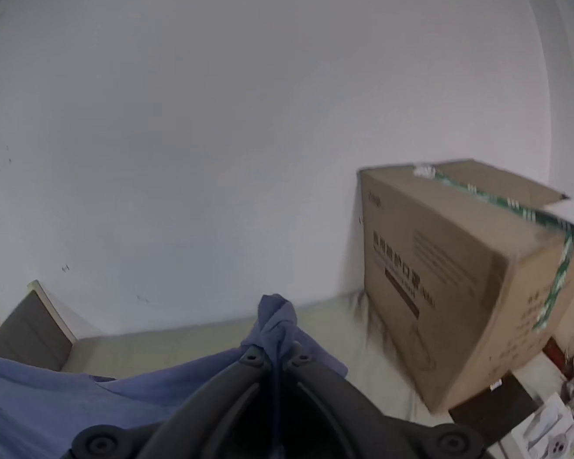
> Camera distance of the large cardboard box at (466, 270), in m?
approx. 0.372 metres
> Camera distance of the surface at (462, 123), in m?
approx. 0.790 metres
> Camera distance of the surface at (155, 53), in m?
approx. 0.576 metres
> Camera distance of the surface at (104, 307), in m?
approx. 0.884 metres
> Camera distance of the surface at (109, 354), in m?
approx. 0.809 metres
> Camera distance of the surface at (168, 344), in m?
approx. 0.860 metres
